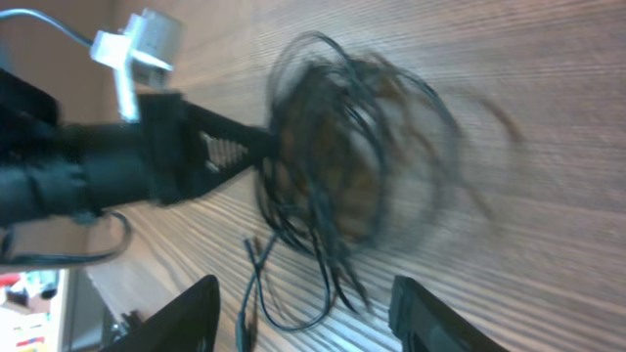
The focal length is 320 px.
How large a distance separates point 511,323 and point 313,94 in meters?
0.188

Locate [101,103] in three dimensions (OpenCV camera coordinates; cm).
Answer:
(-50.2, -17.3, 75.7)

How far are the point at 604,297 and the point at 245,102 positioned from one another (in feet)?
0.937

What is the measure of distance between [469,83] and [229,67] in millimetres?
252

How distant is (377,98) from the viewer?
20.4 cm

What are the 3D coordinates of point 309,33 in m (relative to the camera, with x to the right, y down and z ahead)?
(0.000, -0.113, 0.253)

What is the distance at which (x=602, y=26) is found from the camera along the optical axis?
0.129 meters

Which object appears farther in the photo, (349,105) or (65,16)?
(65,16)

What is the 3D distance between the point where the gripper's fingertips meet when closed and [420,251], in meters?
0.104

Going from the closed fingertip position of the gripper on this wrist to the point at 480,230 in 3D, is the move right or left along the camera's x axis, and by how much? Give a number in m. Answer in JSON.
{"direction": "right", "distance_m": 0.085}

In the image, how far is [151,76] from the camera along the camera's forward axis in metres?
0.216

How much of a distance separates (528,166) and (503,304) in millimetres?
65

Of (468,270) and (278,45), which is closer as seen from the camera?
(468,270)

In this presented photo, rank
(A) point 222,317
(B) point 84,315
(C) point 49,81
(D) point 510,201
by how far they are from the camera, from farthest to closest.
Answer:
(B) point 84,315, (C) point 49,81, (A) point 222,317, (D) point 510,201

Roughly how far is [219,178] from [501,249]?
6.82 inches

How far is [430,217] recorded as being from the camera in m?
0.175

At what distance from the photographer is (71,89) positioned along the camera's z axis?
72.9 cm

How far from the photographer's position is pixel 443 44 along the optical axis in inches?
6.90

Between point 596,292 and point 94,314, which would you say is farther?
point 94,314

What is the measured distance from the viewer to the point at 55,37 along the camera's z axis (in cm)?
70.3

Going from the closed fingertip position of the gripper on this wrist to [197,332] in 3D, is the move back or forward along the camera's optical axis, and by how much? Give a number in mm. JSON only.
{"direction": "back", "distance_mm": 20}

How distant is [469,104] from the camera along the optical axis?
0.164 meters

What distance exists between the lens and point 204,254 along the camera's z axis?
352 millimetres

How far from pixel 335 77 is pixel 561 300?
0.590ft

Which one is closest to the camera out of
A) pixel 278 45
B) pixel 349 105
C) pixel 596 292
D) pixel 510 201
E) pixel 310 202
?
pixel 596 292

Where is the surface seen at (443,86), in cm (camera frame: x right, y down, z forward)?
(7.4, -4.9, 17.4)

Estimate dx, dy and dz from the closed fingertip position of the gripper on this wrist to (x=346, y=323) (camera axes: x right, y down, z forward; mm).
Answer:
(25, 64, 116)
